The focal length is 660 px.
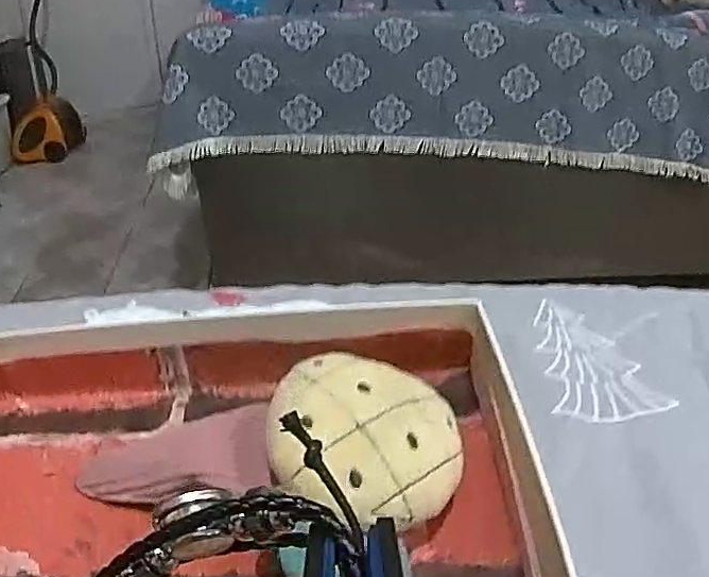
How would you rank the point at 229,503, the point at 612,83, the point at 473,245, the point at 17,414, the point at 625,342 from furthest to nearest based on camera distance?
the point at 473,245, the point at 612,83, the point at 625,342, the point at 17,414, the point at 229,503

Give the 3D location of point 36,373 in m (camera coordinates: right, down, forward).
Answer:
(-0.135, 0.033, 0.255)

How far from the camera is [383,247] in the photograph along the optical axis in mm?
1529

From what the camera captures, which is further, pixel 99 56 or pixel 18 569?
pixel 99 56

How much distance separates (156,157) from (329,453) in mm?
1252

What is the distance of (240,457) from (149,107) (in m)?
3.434

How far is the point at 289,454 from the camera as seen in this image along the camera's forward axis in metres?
0.182

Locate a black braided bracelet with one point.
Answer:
[165,561]

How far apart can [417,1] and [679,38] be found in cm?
138.8

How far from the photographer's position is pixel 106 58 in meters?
3.129

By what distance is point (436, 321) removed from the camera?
251mm

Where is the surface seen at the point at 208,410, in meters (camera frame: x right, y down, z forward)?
(-0.058, 0.047, 0.251)

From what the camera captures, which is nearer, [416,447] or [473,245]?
[416,447]

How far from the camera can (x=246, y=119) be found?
1.327 m

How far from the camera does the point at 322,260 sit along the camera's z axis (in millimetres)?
1541

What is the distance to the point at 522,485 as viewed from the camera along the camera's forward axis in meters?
0.188

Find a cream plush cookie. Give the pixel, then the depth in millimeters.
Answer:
(369,439), 183 millimeters

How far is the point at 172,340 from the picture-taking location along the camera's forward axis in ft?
0.832

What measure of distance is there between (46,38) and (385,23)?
2.550 meters
